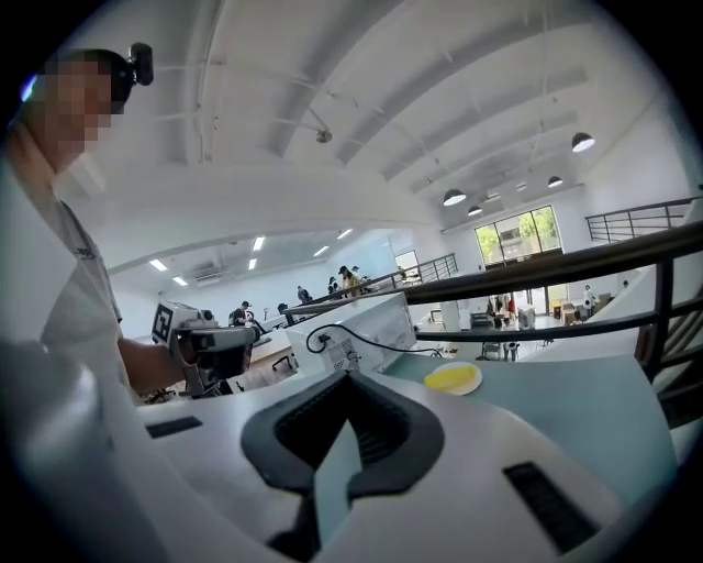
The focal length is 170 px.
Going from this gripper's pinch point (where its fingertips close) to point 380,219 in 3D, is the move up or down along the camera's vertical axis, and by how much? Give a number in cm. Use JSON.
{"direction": "up", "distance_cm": 153.5}

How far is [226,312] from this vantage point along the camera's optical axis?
16.982ft

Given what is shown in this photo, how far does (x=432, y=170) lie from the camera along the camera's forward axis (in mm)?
3926

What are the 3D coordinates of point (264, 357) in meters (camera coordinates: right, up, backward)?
(-0.706, -0.588, -1.168)

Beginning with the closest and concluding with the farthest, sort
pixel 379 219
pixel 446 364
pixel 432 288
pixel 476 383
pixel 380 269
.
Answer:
pixel 476 383
pixel 446 364
pixel 432 288
pixel 379 219
pixel 380 269

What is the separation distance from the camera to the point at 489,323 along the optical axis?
5741 mm

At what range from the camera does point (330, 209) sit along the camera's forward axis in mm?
2835

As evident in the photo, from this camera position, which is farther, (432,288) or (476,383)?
(432,288)

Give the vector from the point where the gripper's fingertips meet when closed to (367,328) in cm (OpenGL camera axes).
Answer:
(5.1, -8.1, -38.6)

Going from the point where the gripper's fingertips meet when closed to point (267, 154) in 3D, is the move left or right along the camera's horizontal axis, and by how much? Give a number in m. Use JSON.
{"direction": "left", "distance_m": 1.363}

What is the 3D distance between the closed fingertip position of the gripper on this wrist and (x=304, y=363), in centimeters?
49.9

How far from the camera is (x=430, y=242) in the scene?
5.47m

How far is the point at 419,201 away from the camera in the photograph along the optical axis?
5012 millimetres

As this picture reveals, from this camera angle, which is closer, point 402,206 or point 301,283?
point 402,206

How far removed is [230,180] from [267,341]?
2.29 metres

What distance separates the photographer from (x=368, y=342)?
0.47m

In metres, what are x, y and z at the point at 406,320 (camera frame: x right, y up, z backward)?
(0.209, -0.140, -0.613)

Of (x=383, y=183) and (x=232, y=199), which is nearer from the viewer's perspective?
(x=232, y=199)

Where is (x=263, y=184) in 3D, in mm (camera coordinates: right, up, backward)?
(-1383, 1544, -2149)

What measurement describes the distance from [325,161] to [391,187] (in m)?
2.10

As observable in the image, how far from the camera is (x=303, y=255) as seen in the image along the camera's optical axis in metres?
6.28

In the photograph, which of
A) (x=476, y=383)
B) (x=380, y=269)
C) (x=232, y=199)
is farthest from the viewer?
(x=380, y=269)

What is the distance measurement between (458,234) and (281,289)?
299.18 inches

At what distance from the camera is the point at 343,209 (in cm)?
301.3

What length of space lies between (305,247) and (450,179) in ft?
18.54

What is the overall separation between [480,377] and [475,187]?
7148mm

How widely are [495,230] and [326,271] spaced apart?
7.25m
